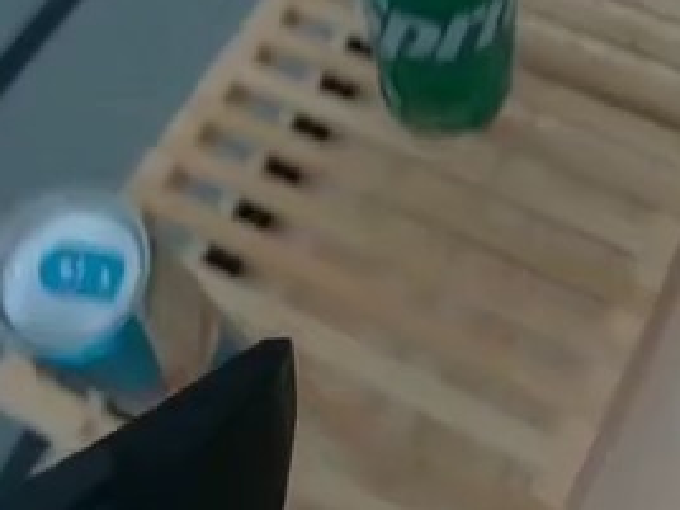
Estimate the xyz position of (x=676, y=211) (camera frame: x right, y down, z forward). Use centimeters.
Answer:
(15.8, -2.0, 36.9)

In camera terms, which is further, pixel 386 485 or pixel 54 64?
pixel 54 64

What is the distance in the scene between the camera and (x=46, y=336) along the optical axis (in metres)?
0.245

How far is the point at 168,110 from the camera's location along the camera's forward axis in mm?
1637

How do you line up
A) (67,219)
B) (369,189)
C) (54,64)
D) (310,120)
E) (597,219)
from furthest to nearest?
1. (54,64)
2. (310,120)
3. (369,189)
4. (597,219)
5. (67,219)

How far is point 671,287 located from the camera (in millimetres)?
525

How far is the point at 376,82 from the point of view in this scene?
0.424 m

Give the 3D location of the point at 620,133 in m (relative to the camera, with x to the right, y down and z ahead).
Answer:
(0.138, -0.060, 0.389)

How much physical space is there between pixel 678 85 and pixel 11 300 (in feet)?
1.042

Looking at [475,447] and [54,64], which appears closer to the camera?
[475,447]

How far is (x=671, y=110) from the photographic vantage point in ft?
1.279

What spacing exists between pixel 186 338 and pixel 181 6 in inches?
62.15

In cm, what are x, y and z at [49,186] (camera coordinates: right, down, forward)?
(-53.3, -12.8, 160.8)

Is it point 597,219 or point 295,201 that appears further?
point 295,201

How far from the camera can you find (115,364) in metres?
0.258

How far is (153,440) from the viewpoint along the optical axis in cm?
7.8

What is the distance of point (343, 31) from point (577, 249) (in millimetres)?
173

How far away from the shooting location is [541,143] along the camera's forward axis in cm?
39.3

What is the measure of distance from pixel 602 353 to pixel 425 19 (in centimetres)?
16.1

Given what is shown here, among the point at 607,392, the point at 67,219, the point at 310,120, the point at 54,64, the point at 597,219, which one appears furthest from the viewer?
the point at 54,64

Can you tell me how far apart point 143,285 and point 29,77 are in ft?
5.305

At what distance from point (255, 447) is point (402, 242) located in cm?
30.0

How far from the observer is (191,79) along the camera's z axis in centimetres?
165.9
